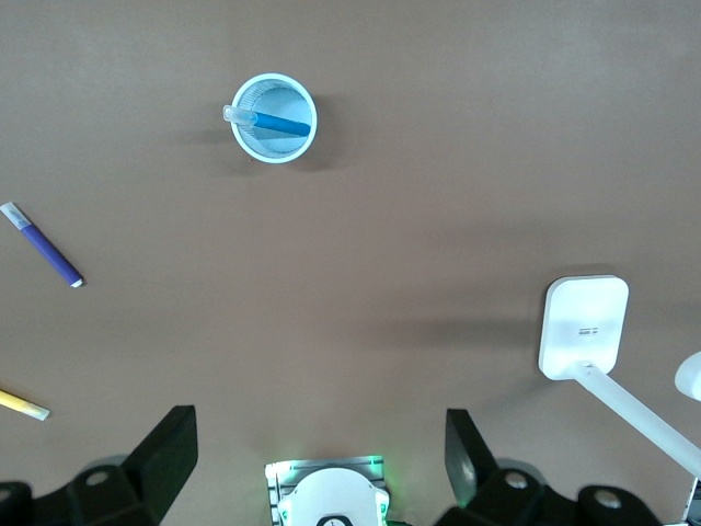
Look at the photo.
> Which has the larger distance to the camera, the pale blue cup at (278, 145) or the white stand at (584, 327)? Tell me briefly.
Farther: the white stand
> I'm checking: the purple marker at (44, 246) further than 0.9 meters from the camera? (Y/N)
N
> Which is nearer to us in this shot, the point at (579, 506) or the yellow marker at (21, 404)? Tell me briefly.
The point at (579, 506) is nearer the lens.
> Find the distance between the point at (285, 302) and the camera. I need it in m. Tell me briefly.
Around 0.610 meters.
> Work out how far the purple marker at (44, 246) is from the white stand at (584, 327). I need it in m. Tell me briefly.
Roughly 0.769 meters.
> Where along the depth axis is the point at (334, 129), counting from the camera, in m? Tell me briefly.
Estimated at 0.542 meters.
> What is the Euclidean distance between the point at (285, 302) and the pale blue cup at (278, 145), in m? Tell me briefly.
They're about 0.219 meters apart.
